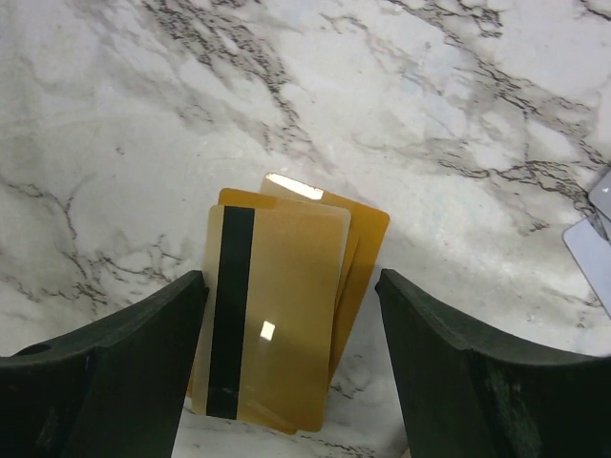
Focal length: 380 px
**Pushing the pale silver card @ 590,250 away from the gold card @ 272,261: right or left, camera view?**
right

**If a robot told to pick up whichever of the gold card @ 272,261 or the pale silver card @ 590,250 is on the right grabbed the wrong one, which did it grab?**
the gold card

